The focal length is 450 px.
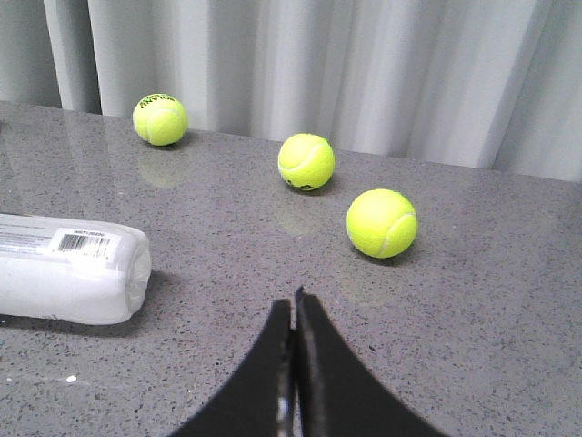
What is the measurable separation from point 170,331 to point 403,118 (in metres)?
0.449

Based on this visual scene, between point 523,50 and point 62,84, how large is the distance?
63.2 cm

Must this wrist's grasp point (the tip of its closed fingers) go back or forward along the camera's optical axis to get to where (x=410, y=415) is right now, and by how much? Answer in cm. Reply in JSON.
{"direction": "back", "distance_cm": 5.1}

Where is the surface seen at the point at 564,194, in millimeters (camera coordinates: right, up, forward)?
(364, 18, 596)

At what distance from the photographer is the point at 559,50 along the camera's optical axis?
579mm

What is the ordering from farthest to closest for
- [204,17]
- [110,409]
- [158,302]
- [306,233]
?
[204,17] > [306,233] > [158,302] > [110,409]

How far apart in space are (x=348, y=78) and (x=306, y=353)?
1.917 ft

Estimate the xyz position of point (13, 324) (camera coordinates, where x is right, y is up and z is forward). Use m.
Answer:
(-0.202, -0.086, 0.332)

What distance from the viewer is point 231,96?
64.8 cm

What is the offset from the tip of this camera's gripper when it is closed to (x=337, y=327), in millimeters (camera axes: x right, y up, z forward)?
(37, -63, 242)

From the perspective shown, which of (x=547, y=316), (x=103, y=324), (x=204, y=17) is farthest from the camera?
(x=204, y=17)

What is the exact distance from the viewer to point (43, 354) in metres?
0.313

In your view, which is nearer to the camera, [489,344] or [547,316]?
[489,344]

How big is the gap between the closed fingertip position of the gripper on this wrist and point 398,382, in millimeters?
236

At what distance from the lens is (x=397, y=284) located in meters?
0.409

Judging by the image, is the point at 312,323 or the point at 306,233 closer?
the point at 312,323

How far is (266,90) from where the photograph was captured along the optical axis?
64.1 centimetres

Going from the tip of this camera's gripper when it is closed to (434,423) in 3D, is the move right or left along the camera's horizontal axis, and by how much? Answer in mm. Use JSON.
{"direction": "right", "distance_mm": 93}

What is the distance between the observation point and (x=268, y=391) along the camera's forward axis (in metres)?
0.073

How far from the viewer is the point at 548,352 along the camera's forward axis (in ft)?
1.174

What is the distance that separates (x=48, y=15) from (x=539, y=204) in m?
0.686

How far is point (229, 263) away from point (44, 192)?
0.755 ft

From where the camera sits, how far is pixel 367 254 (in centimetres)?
42.7

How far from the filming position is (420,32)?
571 mm

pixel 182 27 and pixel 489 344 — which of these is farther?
pixel 182 27

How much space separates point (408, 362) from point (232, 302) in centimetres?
14.5

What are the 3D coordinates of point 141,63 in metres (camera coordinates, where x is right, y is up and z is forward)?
(-0.209, 0.206, 0.643)
